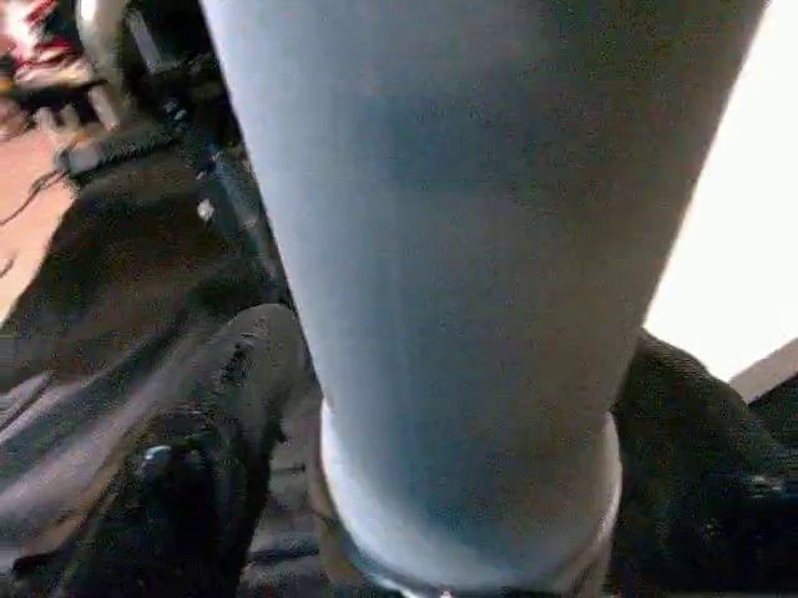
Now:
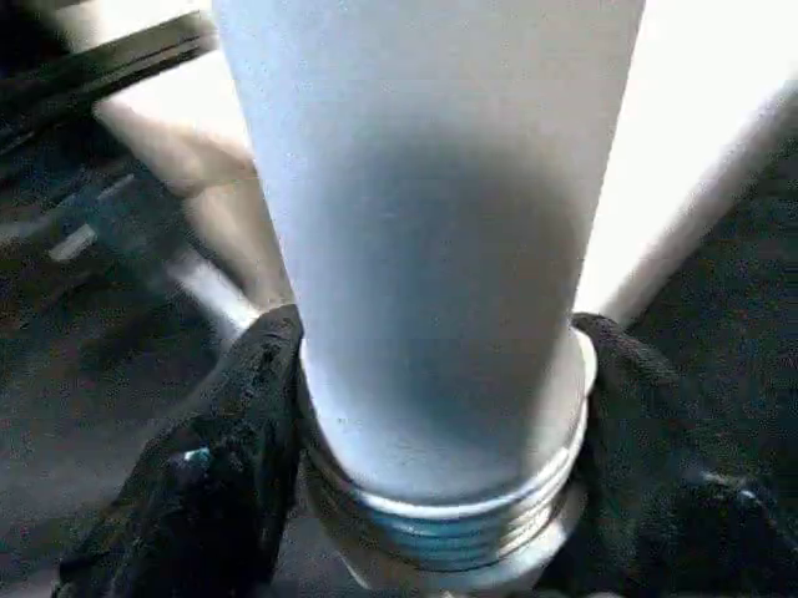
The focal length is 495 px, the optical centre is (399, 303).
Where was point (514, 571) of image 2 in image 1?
out of view
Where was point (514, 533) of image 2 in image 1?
out of view
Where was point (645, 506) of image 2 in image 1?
on the gripper
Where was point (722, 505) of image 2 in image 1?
on the gripper
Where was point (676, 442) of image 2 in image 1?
on the gripper
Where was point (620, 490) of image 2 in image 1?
on the gripper
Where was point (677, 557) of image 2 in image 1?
on the gripper
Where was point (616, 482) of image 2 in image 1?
on the gripper
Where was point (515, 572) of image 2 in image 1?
out of view
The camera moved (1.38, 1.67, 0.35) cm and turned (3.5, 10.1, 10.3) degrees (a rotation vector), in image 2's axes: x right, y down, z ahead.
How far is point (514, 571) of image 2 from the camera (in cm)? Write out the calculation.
Match in image 1: out of view, so can't triangulate
Estimated depth: about 8.1 cm
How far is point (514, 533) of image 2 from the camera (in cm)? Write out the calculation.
Match in image 1: out of view, so can't triangulate
Estimated depth: about 8.0 cm
